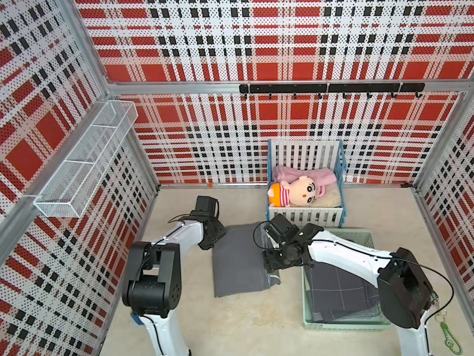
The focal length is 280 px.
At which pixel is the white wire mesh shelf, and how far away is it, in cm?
(68, 192), 69.9 cm
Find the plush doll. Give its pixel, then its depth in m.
(302, 191), 1.013 m
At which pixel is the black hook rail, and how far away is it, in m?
(394, 88), 0.910 m
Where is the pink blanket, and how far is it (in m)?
(280, 173), 1.083 m
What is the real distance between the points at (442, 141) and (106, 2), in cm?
118.1
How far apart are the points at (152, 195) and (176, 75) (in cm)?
57.1
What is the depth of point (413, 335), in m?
0.549
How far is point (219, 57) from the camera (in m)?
0.858
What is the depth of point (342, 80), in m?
0.925
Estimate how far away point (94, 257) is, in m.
0.872
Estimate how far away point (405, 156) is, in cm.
117.3
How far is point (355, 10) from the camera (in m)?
0.765
